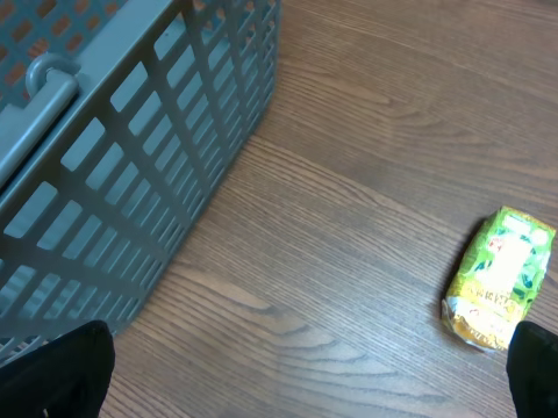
Input: How far is the green packet laterally from where the fingertips are? Round it. Tell me briefly.
Output: 0.18 meters right, approximately.
Input: How far sideways must you move the gripper to be aligned with the basket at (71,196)? Round it. Tell me briefly.
Output: Estimate: 0.11 meters left.
Input: Tell me whether the jaws would still fall short of the basket once pushed 0.038 meters along their axis.
Output: yes
Input: remaining TCP advance to the green packet? Round it. Tell me briefly.
Output: About 0.21 meters.
